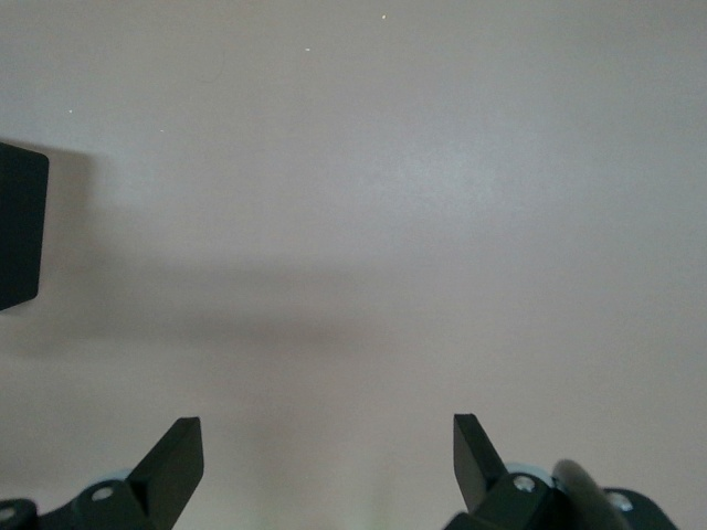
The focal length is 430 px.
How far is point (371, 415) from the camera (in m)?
0.660
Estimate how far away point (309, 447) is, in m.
0.672
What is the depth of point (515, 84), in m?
0.591
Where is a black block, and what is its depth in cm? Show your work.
Position in the image: (17, 225)
Edge pixels: (24, 149), (24, 301)
Size in the image = 301 - 149 = 152 px
Real size: about 22.0 cm
Distance from the camera = focal length * real size / size in the image = 430 * 22.0 / 152 = 62.2 cm
